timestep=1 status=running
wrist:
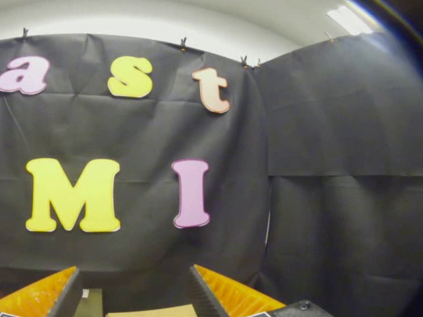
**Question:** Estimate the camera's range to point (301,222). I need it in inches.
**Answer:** 33.7

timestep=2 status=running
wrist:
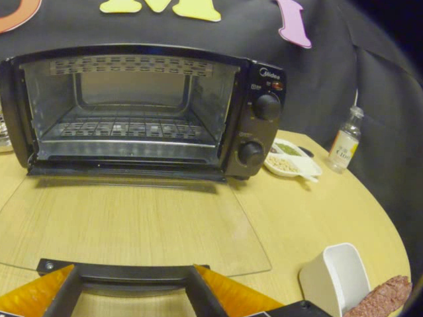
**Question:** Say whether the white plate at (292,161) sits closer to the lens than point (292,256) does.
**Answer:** no

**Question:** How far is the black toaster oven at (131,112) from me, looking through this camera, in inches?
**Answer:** 16.1

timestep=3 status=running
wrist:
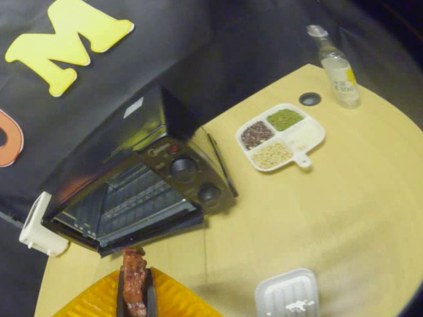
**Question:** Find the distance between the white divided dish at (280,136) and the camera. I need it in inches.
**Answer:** 16.5

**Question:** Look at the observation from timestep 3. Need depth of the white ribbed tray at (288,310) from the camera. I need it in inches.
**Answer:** 7.5

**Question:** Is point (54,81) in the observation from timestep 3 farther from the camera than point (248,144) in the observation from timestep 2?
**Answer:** yes

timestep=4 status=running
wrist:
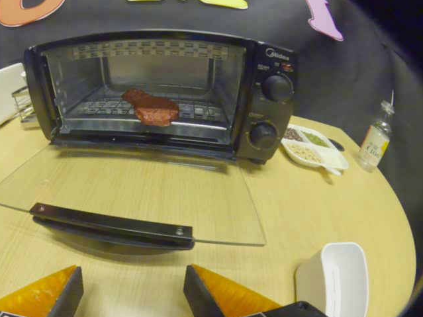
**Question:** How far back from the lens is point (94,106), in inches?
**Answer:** 12.6

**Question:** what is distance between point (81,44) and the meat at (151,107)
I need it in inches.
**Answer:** 5.7

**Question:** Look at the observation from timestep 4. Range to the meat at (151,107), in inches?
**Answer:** 11.6

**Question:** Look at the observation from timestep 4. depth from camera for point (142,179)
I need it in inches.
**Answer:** 10.0

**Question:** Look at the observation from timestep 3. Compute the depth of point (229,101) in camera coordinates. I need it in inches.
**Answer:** 26.5

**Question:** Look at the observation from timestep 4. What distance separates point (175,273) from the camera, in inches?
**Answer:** 6.0

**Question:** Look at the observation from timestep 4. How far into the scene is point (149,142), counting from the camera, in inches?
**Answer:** 11.3

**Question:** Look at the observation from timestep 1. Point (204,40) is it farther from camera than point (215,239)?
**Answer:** yes

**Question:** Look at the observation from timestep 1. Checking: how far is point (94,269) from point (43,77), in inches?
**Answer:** 36.3

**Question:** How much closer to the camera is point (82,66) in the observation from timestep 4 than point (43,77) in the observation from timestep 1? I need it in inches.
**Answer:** 12.4

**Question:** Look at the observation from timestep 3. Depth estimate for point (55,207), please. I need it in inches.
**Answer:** 11.7

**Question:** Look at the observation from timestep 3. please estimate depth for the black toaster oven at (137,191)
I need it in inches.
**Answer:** 18.4

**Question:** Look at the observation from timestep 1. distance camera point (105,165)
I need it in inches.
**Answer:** 27.8

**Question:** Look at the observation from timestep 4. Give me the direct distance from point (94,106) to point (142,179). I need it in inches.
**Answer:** 7.4

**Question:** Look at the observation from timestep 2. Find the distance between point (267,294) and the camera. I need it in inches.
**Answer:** 6.5

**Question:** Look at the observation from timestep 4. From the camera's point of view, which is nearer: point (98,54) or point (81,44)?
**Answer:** point (81,44)

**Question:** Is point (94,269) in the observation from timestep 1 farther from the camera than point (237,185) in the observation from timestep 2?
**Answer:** yes

